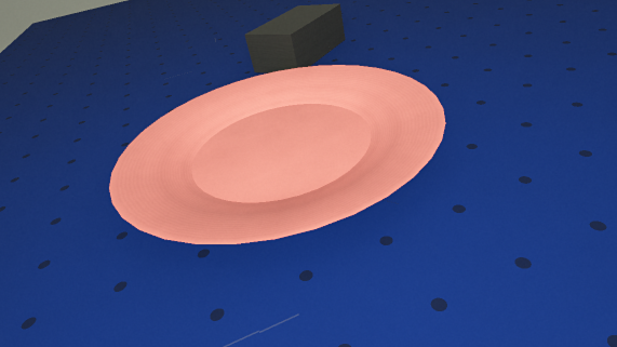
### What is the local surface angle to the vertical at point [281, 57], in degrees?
0 degrees

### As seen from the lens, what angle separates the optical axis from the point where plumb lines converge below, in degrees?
56 degrees

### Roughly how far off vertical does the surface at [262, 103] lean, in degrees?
69 degrees

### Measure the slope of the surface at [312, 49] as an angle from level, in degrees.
90 degrees

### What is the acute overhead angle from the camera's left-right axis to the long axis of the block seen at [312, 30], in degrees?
59 degrees

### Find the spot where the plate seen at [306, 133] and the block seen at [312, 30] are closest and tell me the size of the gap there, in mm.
28 millimetres

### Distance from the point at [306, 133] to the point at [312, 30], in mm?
152 millimetres

